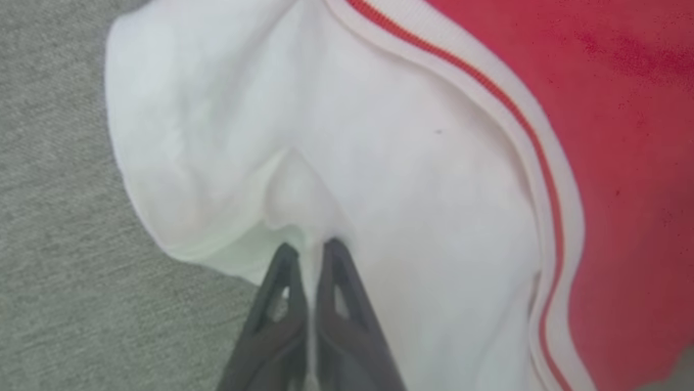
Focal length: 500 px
[request] Camera-to-spot at pixel 617,10 range, in cm?
[reply] 14.8 cm
[request] distance from camera to the white sleeve at 314,121, in cm?
[reply] 12.8 cm
[request] How far is the white sleeve at 314,121 away from the spot at pixel 633,75, in cm?
[reply] 9.6 cm
[request] the depth at the spot at pixel 603,280, in cm?
[reply] 14.0 cm
[request] From the camera, how far is the spot at pixel 313,131, in cm?
[reply] 12.7 cm
[request] How far off is the spot at pixel 609,380 from whoever took this picture, in cm?
[reply] 14.2 cm
